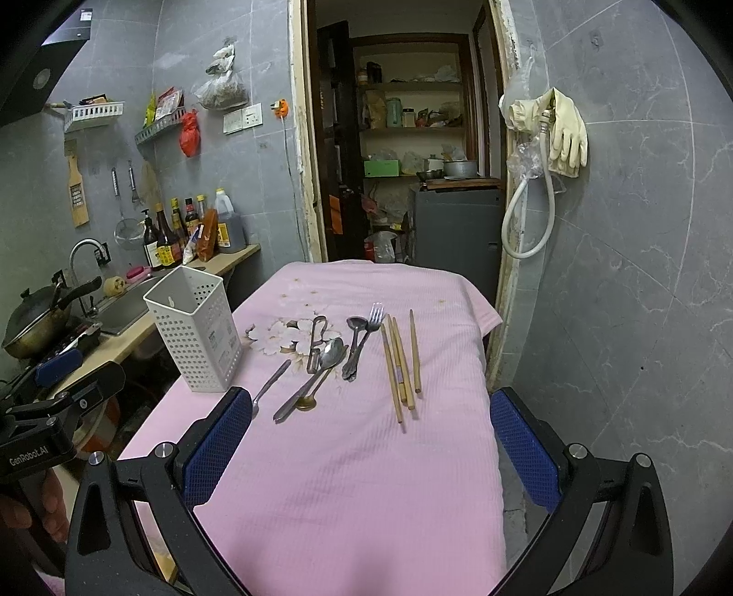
Which sits in front relative to the camera, the fork at (363, 339) or the pink-covered bench at (347, 481)? Answer in a sentence.
The pink-covered bench is in front.
Please compare point (485, 426) and point (277, 233) and say which is nearer to the camera. Tell me briefly.
Point (485, 426).
Find the distance between the fork at (363, 339) and the pink-covered bench at (347, 481). Answer in a sentence.
It's about 0.248 meters.
How far from point (377, 75) is point (483, 160)? Tell me briefly.
Around 1.022 meters, point to point.
Taking point (323, 246) as the closer one, how much farther is point (377, 75)? Answer in a sentence.
It's 0.532 meters deeper.
